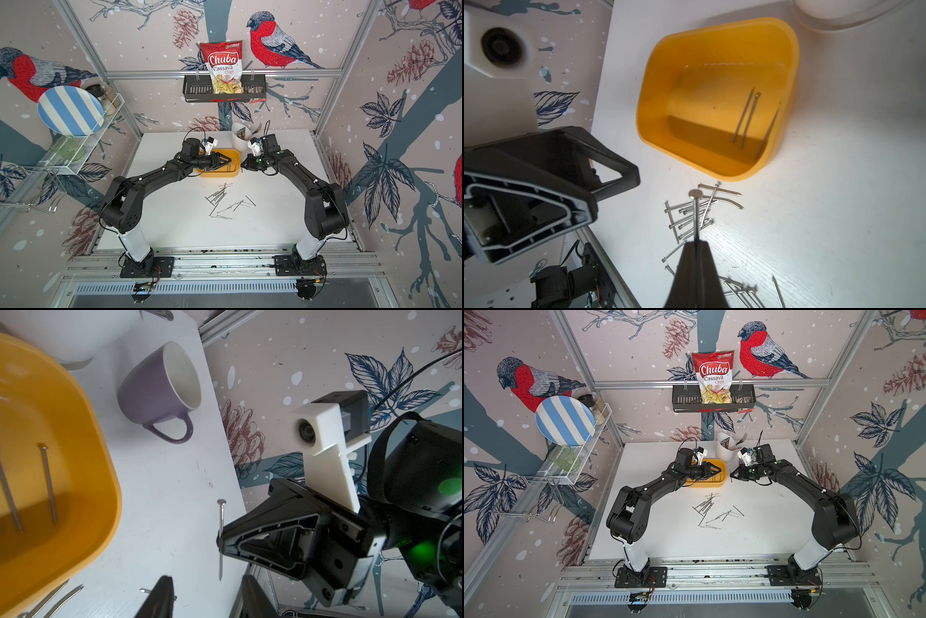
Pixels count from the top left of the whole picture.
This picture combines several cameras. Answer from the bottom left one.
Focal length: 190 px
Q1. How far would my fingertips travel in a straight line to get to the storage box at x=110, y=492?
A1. 0.132m

